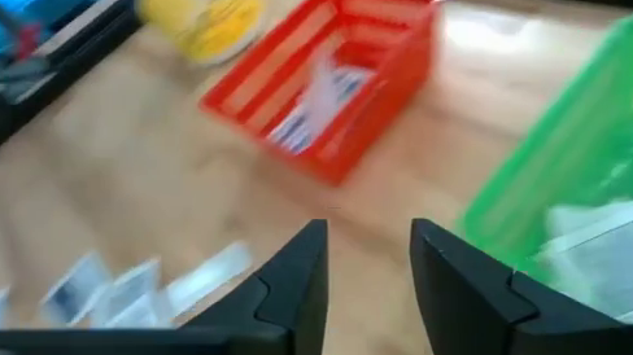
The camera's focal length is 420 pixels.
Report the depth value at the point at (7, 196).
Roughly 440 mm.

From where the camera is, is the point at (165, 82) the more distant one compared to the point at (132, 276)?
yes

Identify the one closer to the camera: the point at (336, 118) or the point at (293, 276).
That would be the point at (293, 276).

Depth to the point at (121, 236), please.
I'd say 338 mm.

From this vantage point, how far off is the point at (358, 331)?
It's 222 mm away.

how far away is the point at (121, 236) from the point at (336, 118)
They're about 206 mm apart.

